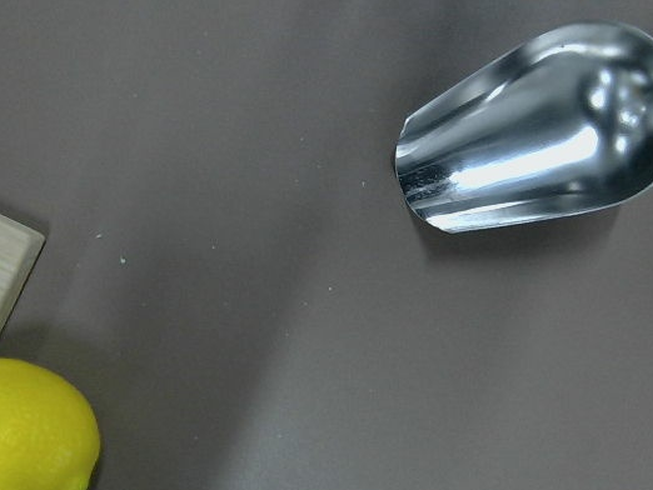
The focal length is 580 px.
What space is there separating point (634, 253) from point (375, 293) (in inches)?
5.94

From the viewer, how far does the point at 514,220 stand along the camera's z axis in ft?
1.008

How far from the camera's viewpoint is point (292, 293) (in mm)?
330

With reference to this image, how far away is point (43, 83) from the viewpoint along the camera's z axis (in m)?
0.336

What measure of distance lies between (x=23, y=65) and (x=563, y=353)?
1.152 ft

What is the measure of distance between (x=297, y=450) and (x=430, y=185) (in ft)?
0.546

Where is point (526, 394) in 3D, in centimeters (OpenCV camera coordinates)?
(11.3, 8.5, 32.6)

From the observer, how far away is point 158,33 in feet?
1.103

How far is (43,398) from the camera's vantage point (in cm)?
28.4

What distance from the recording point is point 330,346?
1.076 feet

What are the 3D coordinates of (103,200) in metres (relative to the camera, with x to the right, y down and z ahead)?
(-0.127, -0.025, 0.333)

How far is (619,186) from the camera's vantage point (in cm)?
29.6

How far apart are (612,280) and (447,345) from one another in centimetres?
10.2

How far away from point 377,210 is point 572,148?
111mm

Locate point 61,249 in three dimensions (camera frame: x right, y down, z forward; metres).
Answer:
(-0.150, 0.002, 0.332)

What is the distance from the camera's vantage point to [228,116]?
0.334 metres

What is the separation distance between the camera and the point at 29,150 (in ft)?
1.096

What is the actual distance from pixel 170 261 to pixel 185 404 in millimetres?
81
